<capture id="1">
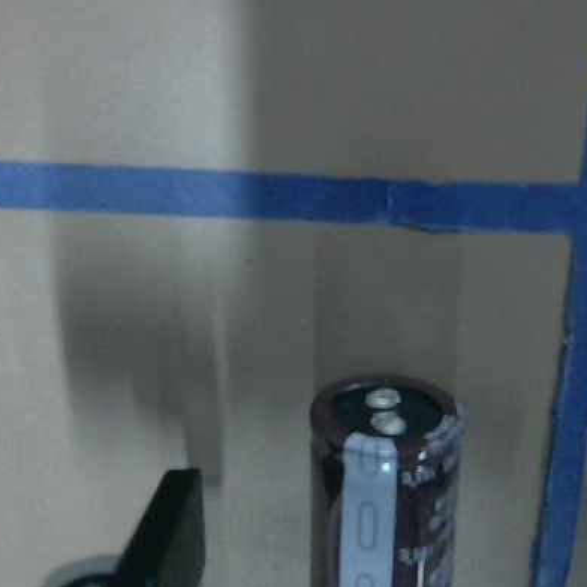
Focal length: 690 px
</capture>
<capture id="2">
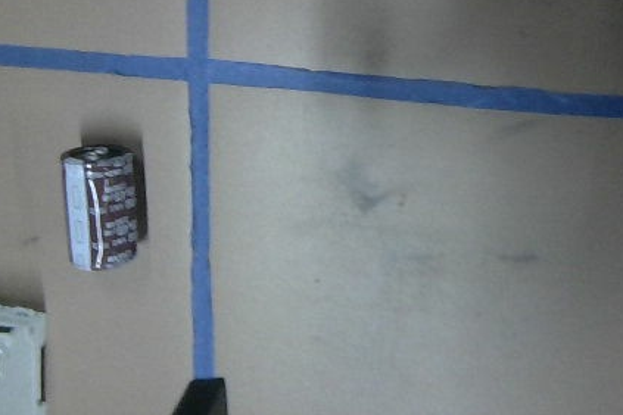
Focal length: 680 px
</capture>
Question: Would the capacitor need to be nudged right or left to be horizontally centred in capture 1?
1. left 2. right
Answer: 1

